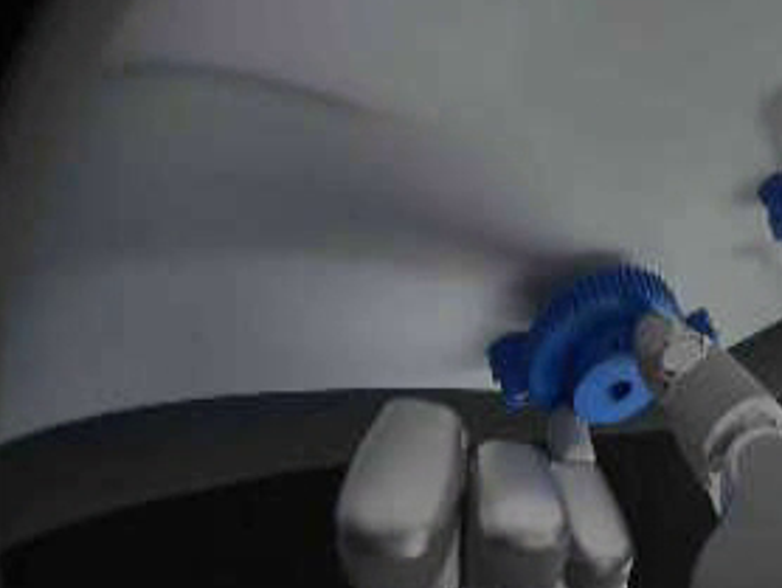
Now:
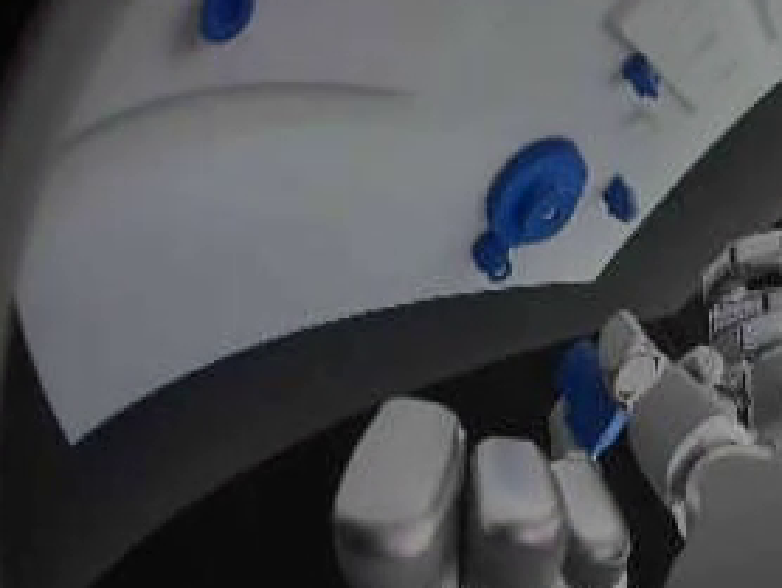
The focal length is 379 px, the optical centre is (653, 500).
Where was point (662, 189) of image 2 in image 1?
[740, 334]
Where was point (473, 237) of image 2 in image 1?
[495, 335]
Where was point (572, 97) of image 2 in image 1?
[682, 199]
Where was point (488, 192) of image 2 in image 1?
[526, 287]
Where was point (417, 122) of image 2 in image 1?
[420, 154]
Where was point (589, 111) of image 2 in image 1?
[697, 225]
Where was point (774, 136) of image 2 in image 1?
out of view
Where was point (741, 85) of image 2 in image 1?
out of view
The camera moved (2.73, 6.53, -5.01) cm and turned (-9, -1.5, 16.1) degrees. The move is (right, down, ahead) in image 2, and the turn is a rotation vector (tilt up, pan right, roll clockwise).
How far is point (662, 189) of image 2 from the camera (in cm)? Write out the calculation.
In image 1: (740, 334)
Lens distortion: too large to triangulate
Depth ≈ 27.7 cm
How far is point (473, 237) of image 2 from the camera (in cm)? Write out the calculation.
In image 1: (495, 335)
Lens distortion: too large to triangulate
Depth ≈ 18.5 cm
